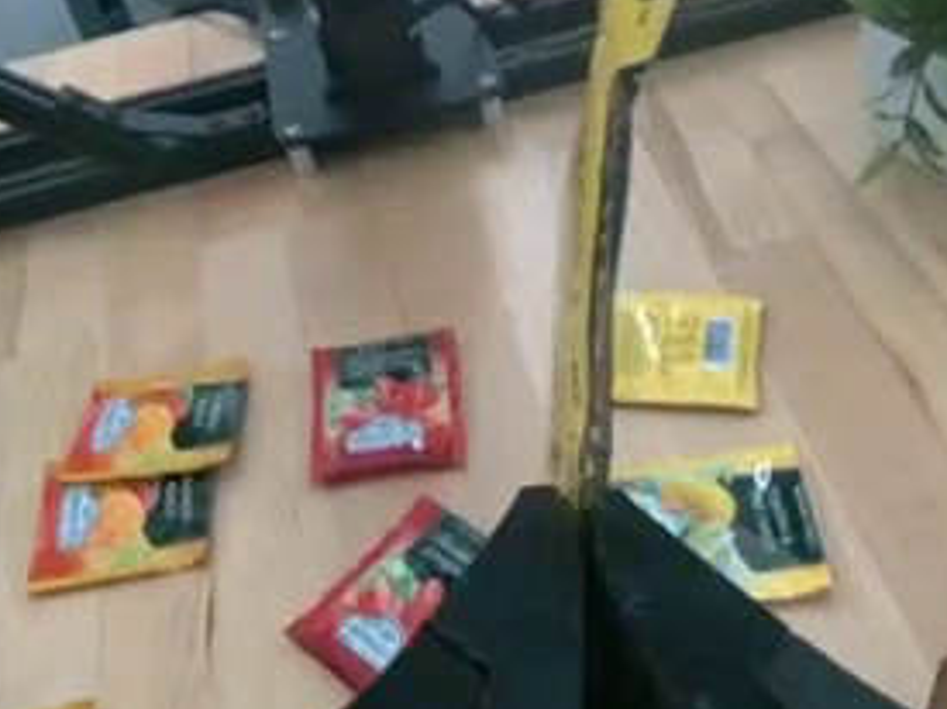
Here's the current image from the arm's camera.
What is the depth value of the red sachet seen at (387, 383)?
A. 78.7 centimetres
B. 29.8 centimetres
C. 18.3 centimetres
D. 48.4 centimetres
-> D.
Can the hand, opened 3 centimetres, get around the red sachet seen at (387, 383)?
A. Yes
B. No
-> B.
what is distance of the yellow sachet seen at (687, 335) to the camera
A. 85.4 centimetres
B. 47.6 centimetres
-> B.
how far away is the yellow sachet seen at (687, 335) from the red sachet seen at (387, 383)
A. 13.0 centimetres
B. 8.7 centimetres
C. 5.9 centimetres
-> A.
